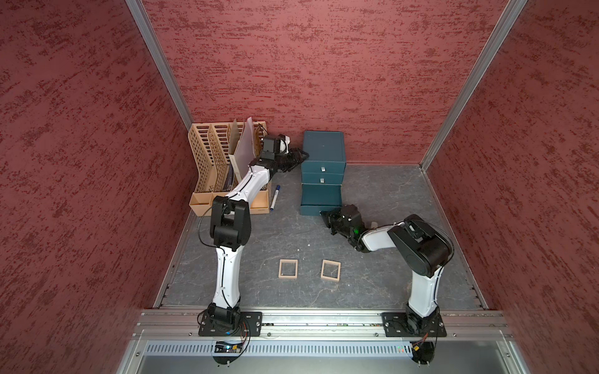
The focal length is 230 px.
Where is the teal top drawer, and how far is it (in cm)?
(336, 167), 96.2 cm
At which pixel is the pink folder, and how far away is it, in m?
(245, 150), 0.945 m
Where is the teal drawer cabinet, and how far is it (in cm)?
(325, 164), 96.3 cm
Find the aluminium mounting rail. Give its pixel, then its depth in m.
(280, 326), 0.768 m
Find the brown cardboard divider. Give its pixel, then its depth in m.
(233, 128), 0.995 m
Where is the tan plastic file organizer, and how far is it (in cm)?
(210, 141), 99.1 cm
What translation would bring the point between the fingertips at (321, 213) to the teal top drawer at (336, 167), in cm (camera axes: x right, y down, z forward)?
6.4, -19.6, -1.9
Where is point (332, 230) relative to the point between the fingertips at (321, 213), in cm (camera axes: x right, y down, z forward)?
4.0, 6.2, -7.5
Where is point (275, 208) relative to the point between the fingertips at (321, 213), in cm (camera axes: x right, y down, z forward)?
-20.7, -1.5, 6.7
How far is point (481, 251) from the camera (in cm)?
87.5
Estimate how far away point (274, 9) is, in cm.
72.5
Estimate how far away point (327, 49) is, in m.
0.82
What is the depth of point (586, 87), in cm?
54.9
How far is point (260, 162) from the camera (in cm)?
75.5
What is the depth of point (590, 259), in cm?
53.9
